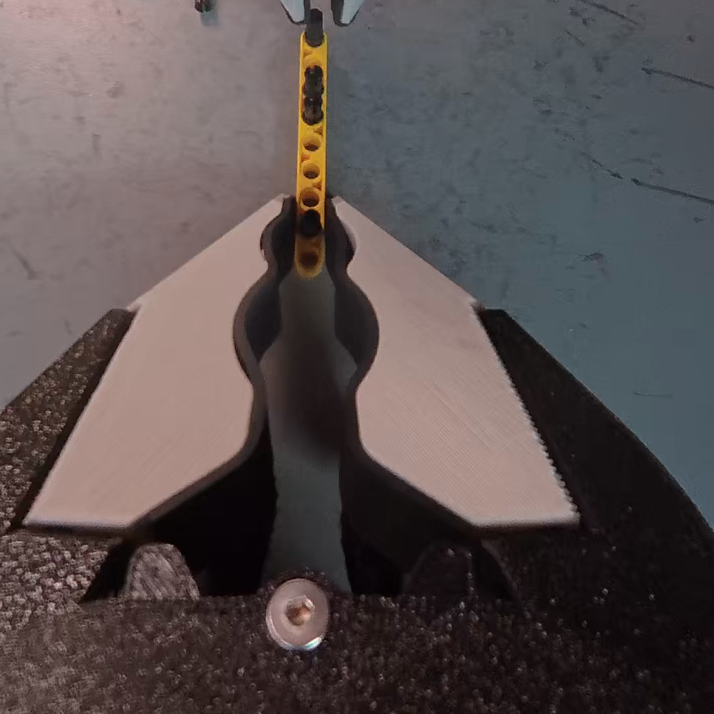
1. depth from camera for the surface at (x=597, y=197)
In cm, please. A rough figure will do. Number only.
16
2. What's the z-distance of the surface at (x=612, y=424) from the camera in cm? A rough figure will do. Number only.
8
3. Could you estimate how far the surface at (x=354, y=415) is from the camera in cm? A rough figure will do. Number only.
8
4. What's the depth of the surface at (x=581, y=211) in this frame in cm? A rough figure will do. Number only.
16
